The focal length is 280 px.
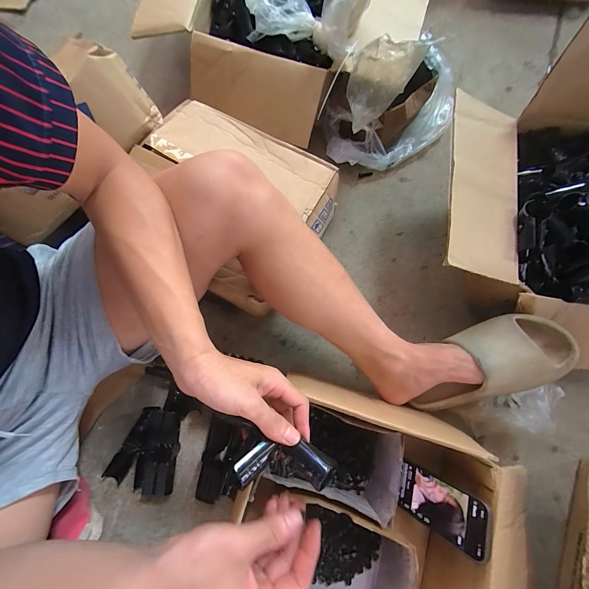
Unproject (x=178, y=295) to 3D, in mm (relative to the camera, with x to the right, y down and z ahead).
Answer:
(-117, 1, 279)

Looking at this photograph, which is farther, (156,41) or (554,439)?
(156,41)

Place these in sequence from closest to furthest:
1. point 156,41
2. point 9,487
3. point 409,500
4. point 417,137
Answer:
1. point 9,487
2. point 409,500
3. point 417,137
4. point 156,41

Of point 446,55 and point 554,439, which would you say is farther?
point 446,55

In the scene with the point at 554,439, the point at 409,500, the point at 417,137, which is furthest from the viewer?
the point at 417,137

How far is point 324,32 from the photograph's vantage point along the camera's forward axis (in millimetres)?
494

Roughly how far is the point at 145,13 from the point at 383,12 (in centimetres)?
48.4

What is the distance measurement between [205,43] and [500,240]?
64.3cm

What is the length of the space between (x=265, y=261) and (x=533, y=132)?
1.858ft

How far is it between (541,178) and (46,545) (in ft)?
2.58

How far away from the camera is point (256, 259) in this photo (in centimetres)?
35.4

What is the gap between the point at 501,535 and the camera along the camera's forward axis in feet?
1.17

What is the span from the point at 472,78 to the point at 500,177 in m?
0.40

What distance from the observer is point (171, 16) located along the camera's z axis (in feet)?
1.80

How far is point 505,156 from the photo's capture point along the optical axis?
449 mm

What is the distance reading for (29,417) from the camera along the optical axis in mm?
359

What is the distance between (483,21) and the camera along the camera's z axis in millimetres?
704

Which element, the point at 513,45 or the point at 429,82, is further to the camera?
the point at 513,45

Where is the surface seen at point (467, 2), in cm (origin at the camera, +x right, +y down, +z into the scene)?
(42.7, -72.1, 68.3)

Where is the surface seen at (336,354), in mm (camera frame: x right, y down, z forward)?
(81, 115, 529)

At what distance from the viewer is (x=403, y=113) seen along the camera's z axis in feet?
1.76

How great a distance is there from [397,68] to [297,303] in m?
0.40

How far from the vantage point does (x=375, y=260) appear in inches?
22.47
